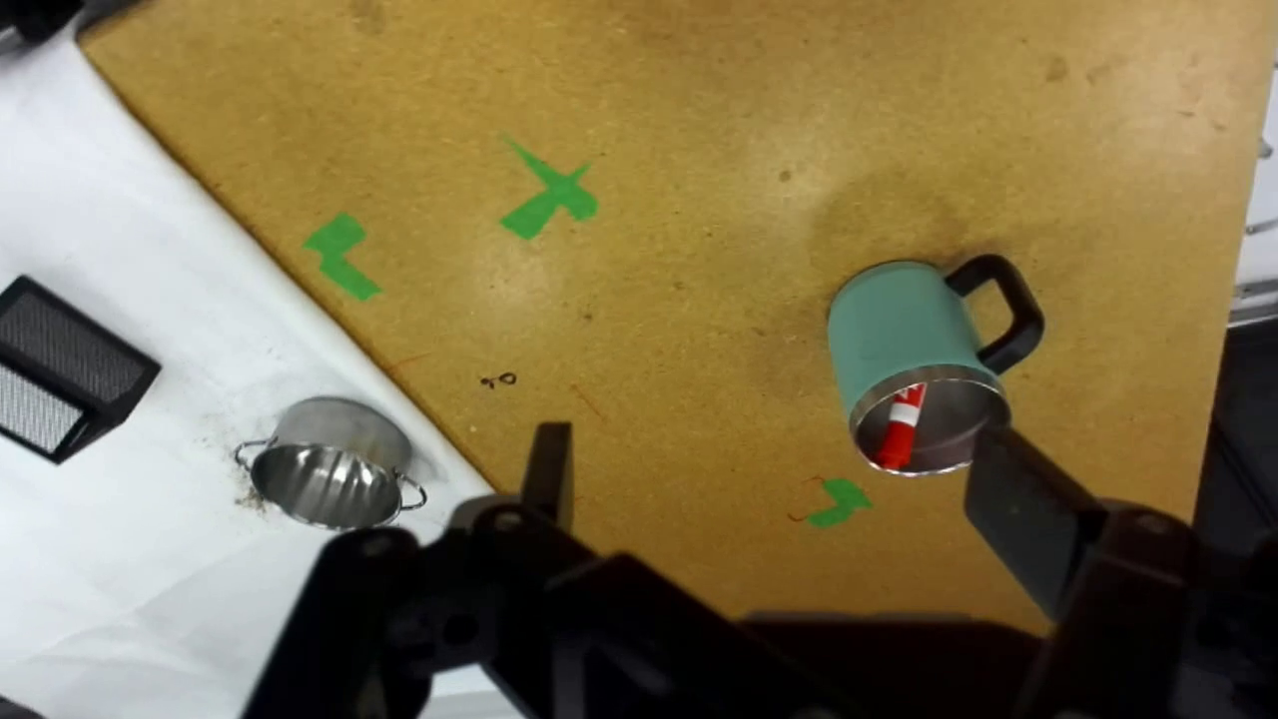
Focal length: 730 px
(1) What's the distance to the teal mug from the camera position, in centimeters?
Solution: 44.1
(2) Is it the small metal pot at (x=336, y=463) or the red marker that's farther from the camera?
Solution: small metal pot
